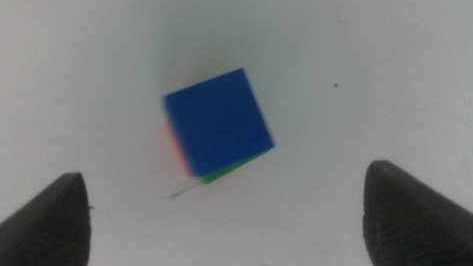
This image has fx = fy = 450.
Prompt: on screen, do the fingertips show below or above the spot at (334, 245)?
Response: above

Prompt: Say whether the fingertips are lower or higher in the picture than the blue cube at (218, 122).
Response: lower

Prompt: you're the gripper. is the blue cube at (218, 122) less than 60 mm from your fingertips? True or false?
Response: false

